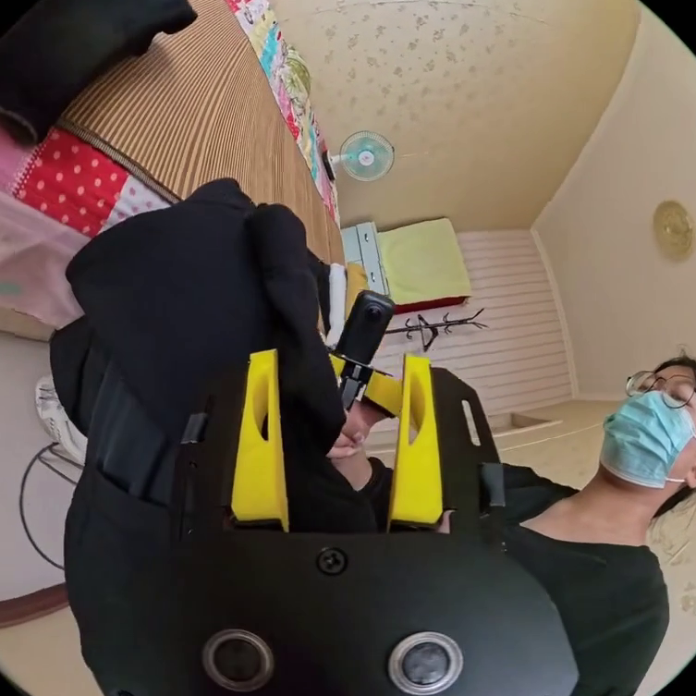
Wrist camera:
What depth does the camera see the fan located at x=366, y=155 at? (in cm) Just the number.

189.5

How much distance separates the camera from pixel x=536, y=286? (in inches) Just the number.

131.3

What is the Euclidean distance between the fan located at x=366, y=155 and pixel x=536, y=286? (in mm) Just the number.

3174

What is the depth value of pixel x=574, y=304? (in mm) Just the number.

2899

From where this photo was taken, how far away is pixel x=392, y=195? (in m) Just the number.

2.918

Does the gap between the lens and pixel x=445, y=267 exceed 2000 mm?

yep

